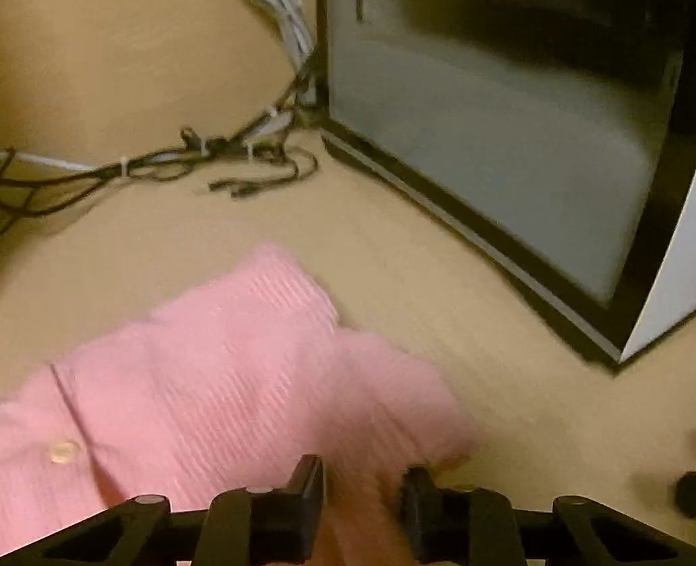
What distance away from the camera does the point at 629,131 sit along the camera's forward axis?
0.673ft

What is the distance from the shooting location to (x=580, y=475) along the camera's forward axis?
21.4 cm

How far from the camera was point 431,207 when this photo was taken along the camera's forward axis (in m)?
0.354

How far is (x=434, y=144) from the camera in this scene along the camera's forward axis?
1.090ft

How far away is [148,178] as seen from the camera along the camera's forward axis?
0.453 metres

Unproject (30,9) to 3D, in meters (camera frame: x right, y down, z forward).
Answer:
(-0.280, -0.260, 0.346)

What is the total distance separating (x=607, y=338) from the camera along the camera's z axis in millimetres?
247

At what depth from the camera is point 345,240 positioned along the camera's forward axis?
369mm

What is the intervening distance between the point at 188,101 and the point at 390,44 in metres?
0.223

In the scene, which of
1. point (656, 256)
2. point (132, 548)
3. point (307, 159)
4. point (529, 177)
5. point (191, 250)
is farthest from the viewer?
point (307, 159)

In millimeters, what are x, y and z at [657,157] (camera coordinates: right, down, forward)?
(139, -62, 197)

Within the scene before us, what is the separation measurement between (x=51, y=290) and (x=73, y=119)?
7.49 inches

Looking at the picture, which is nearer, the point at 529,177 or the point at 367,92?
the point at 529,177

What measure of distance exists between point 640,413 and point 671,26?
19.8cm

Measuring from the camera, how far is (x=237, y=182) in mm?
440

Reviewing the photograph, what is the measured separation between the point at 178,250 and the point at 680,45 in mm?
339

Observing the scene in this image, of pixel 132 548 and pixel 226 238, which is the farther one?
pixel 226 238
